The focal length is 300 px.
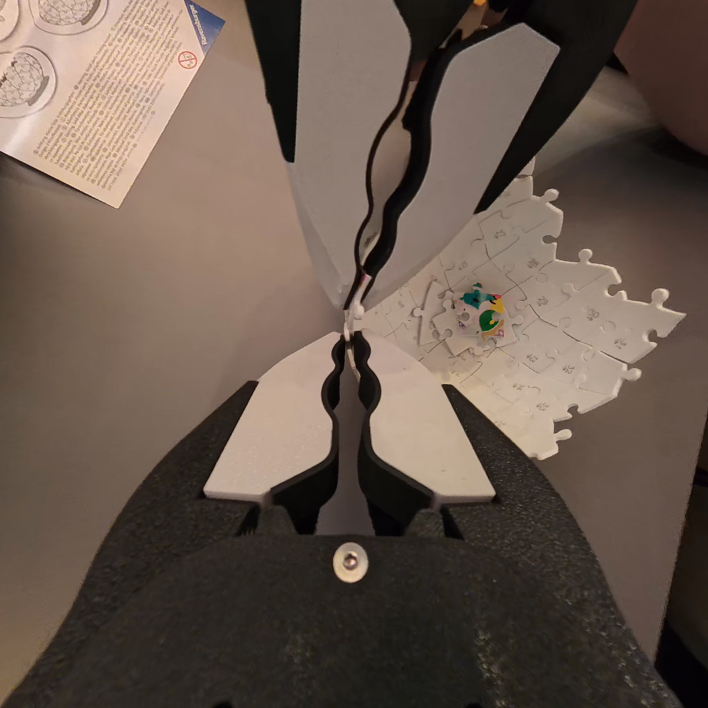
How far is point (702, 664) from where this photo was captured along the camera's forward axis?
29.2cm

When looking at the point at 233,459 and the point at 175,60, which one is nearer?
the point at 233,459

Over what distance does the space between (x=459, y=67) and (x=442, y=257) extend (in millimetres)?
105

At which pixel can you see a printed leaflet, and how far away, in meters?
[96, 88], 0.191 meters

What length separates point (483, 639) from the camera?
1.64 inches

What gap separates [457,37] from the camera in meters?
0.087

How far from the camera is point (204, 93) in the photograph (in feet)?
0.647

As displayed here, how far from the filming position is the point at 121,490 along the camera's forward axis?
17.7 centimetres

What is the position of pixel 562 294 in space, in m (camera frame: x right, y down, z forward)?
(0.112, -0.032, 0.160)

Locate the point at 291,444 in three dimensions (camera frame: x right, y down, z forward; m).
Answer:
(-0.016, 0.023, 0.074)

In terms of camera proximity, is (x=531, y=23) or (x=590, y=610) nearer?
(x=590, y=610)

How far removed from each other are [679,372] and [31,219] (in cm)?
44.1

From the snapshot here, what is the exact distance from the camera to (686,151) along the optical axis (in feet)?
0.723

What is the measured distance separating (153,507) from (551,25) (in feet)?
0.464

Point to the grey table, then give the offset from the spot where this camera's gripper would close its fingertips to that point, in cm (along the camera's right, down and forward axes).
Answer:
(115,306), offset (-14.7, -2.1, 4.0)

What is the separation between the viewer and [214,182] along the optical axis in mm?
194

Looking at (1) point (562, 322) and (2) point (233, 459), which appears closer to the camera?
(2) point (233, 459)

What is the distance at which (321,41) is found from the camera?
0.227 feet

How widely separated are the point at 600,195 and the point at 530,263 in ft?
0.372
